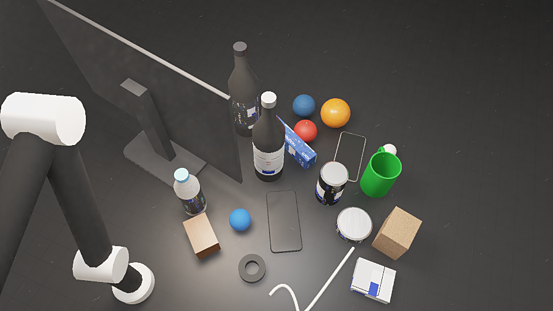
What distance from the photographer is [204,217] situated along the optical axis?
0.840m

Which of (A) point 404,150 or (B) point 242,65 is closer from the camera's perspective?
(B) point 242,65

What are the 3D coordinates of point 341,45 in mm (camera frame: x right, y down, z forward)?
(223, -377, 1221)

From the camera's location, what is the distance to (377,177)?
0.846 metres

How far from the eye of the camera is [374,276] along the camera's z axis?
802mm

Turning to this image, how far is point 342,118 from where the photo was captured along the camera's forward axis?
0.988 metres

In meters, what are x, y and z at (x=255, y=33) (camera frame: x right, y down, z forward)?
(-0.072, -0.428, 1.245)

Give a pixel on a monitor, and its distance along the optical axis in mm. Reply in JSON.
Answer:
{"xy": [153, 100], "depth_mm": 774}

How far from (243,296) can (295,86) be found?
25.15 inches

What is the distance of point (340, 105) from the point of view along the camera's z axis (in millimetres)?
988

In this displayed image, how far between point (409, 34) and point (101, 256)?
116.9cm

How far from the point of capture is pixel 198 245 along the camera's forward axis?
805mm

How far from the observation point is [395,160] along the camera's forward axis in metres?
0.872

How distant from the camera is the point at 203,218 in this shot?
33.01 inches

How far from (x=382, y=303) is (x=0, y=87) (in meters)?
1.249

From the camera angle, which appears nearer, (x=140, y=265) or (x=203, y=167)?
(x=140, y=265)

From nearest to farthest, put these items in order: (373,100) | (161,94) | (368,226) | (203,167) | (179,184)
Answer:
(161,94)
(179,184)
(368,226)
(203,167)
(373,100)

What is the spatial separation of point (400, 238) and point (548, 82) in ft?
2.696

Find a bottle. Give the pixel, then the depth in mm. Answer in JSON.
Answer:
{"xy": [189, 192], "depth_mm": 789}

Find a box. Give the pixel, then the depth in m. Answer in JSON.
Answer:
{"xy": [373, 281], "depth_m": 0.797}
